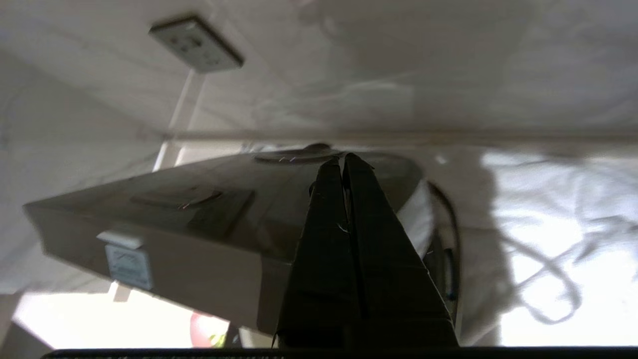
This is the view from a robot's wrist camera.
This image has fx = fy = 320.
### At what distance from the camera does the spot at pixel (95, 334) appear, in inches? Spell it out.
Thirty-one inches.

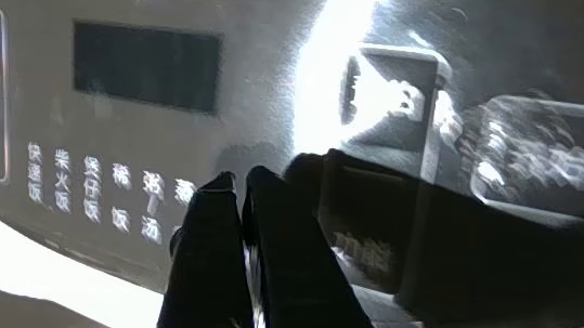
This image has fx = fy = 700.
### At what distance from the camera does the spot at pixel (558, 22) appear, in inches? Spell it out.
Four inches.

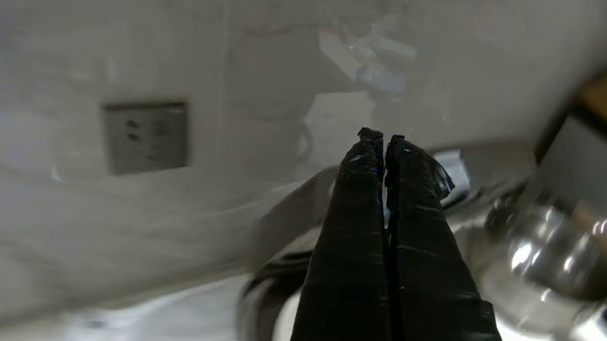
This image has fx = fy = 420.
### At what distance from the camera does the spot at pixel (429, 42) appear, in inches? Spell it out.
Twenty-four inches.

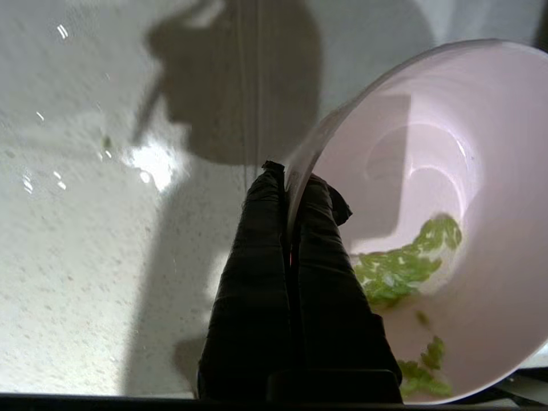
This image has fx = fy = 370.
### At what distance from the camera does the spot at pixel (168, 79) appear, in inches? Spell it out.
Ten inches.

